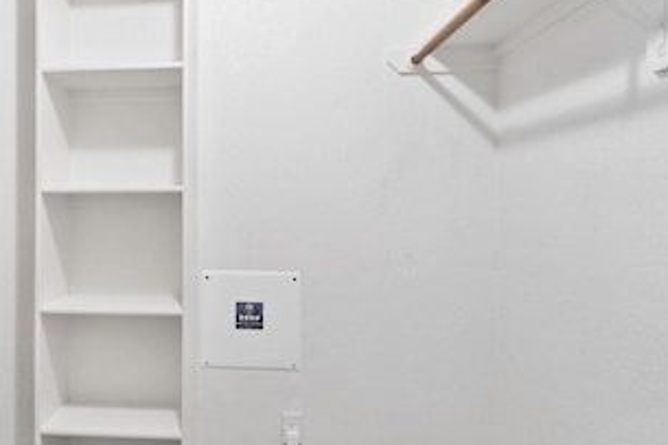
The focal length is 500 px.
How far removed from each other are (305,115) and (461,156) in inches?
21.5

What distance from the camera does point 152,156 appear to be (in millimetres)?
1684

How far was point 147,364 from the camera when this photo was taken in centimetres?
170

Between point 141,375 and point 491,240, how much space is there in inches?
51.6

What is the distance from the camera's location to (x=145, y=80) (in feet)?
5.21

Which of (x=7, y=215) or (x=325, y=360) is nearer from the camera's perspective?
(x=7, y=215)

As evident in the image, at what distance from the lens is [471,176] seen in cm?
187

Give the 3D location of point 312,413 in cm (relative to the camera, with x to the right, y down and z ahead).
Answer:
(-10, 66, 180)

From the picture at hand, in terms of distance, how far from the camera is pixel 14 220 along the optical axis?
1.48m

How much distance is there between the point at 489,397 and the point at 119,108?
1622 mm

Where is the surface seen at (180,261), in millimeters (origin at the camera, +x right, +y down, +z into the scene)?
(-552, 138, 1680)

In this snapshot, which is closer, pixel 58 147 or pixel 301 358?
pixel 58 147

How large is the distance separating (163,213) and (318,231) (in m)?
0.56

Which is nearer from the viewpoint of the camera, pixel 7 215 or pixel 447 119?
pixel 7 215

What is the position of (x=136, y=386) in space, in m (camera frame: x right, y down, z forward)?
(-0.72, 0.60, 1.70)

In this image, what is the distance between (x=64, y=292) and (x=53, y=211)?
11.9 inches

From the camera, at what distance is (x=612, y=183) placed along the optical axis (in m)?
1.36

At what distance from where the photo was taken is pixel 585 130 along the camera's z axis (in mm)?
1451

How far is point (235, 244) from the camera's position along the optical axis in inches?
68.5

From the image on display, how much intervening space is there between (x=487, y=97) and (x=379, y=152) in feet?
1.31

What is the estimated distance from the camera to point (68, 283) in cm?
163
